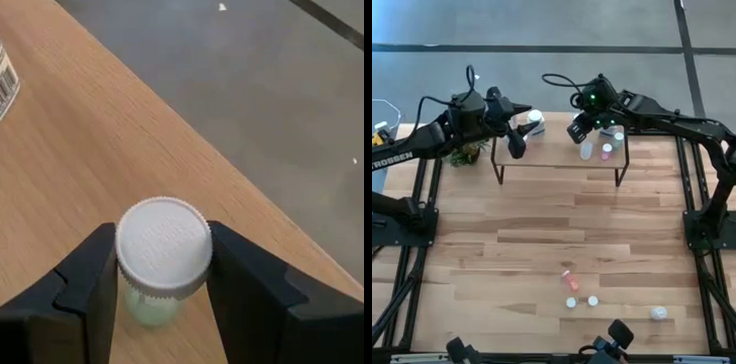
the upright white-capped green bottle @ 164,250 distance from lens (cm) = 9.3
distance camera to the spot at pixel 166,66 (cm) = 141.4
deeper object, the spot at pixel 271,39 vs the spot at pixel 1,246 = spot at pixel 271,39
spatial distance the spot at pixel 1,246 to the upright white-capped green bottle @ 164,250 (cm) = 9.3
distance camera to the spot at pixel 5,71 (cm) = 15.6
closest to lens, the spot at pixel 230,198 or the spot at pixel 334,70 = spot at pixel 230,198
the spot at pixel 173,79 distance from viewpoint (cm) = 139.6
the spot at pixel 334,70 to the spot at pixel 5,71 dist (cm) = 154.3
